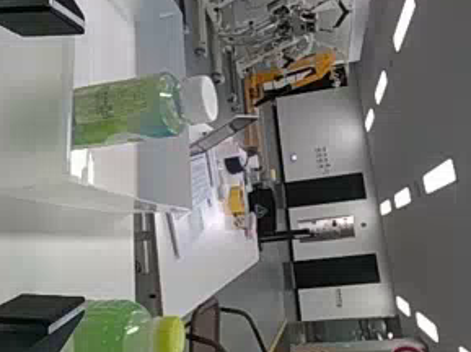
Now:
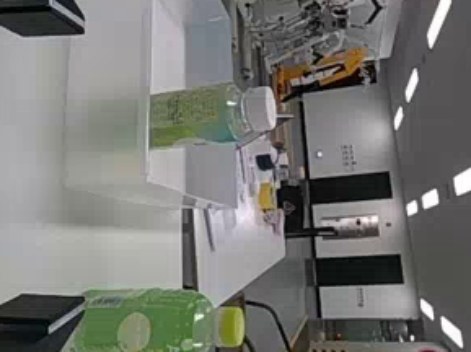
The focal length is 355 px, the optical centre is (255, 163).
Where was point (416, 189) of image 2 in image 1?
[388, 189]
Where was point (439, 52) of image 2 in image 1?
[405, 56]
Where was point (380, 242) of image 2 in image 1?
[356, 242]
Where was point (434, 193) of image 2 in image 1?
[406, 192]
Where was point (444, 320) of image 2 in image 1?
[419, 315]
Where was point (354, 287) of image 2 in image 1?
[332, 288]
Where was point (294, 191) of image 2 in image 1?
[266, 194]
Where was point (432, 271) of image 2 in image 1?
[407, 268]
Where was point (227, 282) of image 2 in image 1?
[194, 290]
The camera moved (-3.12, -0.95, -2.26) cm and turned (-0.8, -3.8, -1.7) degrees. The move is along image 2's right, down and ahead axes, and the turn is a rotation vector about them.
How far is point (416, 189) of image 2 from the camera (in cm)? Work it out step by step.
Same point in image 1: (388, 189)
Lens distortion: small
Corrected for the turn = (388, 189) rotated by (0.8, 3.8, 1.7) degrees = (415, 189)
Parallax in x = 415 − 416 = -1 px, too small to triangulate
Depth by eye ≈ 796.3 cm
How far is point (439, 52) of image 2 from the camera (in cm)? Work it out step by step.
Same point in image 1: (405, 56)
Lens distortion: small
Corrected for the turn = (405, 56) rotated by (0.8, 3.8, 1.7) degrees = (438, 52)
Parallax in x = 438 − 439 = -1 px, too small to triangulate
Depth by eye ≈ 541.9 cm
